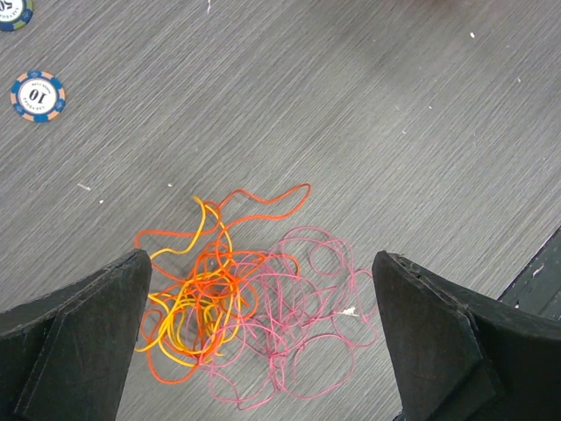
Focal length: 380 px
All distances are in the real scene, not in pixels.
[request] how far is it pixel 476,404 to pixel 383,167
Answer in a sentence.
[reply] Taking depth into account, pixel 476,404 and pixel 383,167 are 27.6 centimeters apart.
[request] Pixel 383,167 or pixel 476,404: which one is farther away from the camera? Answer in a sentence.
[reply] When pixel 383,167 and pixel 476,404 are compared by camera distance, the farther is pixel 383,167.
[request] depth of pixel 144,230
Answer in a sentence.
[reply] From the look of it, pixel 144,230 is 30.7 centimeters from the camera.
